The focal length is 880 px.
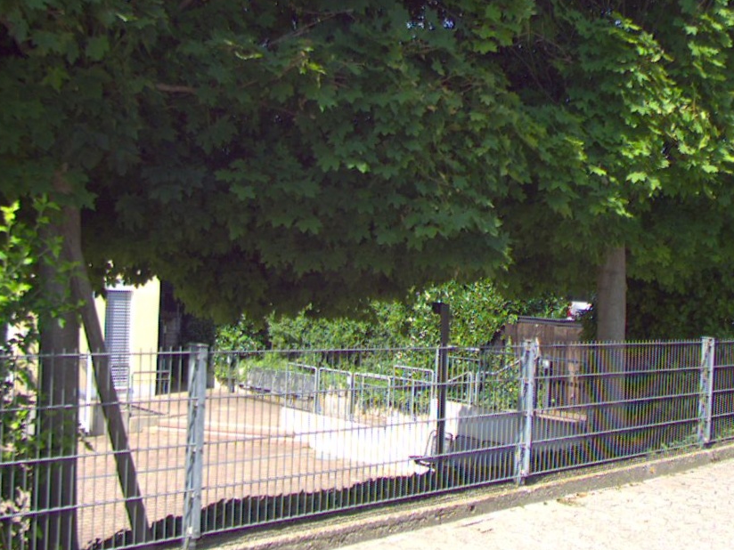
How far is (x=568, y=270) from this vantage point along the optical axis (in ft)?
26.1

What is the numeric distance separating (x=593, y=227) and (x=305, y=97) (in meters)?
3.56

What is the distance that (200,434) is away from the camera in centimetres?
1753

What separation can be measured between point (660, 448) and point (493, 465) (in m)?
6.51

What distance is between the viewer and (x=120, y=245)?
4989 millimetres

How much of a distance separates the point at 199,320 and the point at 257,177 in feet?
7.49

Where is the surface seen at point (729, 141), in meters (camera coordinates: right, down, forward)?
(2.80, -0.99, 7.12)

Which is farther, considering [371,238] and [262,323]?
[262,323]

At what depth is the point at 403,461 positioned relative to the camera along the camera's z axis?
15543mm

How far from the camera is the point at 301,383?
2098 cm

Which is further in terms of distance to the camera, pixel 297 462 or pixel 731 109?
pixel 297 462

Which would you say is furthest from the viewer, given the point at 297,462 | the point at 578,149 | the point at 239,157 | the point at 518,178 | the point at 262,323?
the point at 297,462

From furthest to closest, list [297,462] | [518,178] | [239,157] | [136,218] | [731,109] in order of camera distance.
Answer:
[297,462] → [731,109] → [518,178] → [239,157] → [136,218]

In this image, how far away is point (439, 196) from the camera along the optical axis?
520cm

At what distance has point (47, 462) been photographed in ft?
47.6

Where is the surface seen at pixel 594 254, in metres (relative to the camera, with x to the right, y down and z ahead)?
(1.79, -0.16, 7.17)

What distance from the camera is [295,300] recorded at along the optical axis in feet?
22.7

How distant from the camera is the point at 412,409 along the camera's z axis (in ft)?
59.9

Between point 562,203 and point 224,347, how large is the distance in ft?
58.1

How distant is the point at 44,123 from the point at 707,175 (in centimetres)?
513

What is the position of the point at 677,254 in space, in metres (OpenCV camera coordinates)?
(2.76, -0.17, 8.16)

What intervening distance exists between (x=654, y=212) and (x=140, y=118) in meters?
4.93

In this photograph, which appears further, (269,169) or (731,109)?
(731,109)
